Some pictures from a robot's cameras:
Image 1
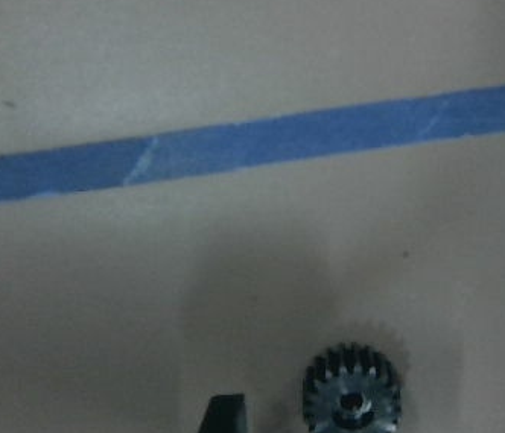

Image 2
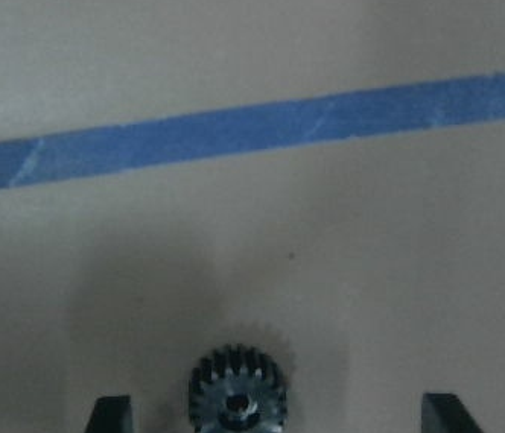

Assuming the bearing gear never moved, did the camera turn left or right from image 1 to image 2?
Right

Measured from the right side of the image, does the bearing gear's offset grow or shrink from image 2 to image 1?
Shrink

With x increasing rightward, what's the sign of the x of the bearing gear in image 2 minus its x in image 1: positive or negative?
Negative

